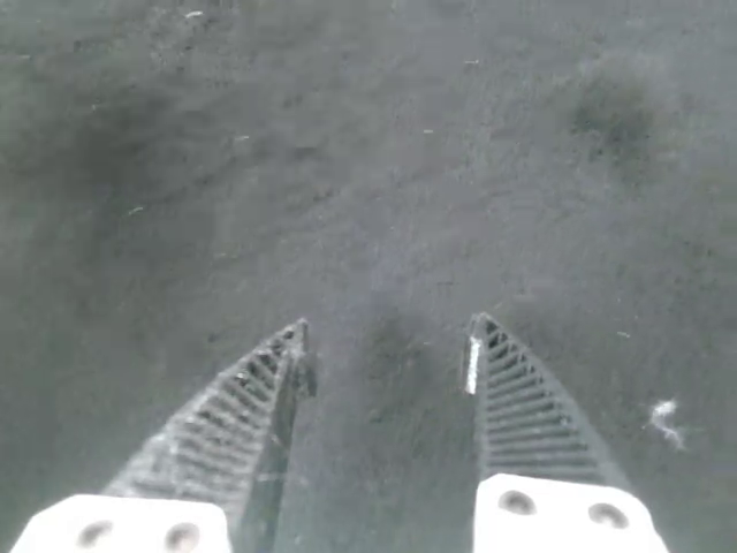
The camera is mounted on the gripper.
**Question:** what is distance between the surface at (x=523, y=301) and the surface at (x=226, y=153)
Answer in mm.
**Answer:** 101 millimeters

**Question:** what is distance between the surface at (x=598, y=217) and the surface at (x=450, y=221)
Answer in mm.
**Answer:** 46 millimeters

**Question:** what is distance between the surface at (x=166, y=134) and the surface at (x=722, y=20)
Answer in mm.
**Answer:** 189 millimeters

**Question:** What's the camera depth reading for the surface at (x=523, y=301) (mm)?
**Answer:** 157 millimeters

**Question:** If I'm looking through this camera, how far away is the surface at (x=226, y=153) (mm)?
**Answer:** 161 millimeters

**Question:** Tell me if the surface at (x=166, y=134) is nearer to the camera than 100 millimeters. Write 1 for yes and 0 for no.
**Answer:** 0

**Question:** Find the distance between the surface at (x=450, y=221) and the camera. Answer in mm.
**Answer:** 160 millimeters

